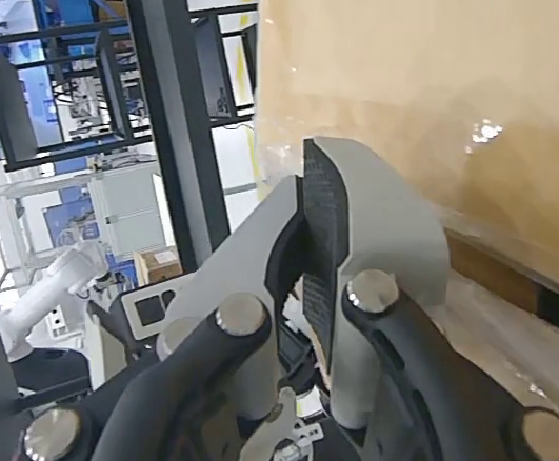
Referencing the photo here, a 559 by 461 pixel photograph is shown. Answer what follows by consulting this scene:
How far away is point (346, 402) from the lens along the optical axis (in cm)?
9.1

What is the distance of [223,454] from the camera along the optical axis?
3.42 inches

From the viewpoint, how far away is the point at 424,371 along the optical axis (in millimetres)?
72

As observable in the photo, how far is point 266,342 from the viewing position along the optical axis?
8.4 cm

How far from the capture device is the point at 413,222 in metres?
0.092

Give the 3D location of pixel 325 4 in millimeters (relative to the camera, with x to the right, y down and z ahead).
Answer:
(13, -69, 153)

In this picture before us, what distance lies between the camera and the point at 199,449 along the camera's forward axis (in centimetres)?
8.0

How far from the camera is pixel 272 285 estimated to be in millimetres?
95

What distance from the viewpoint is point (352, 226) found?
90 mm

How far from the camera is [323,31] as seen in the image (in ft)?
0.516
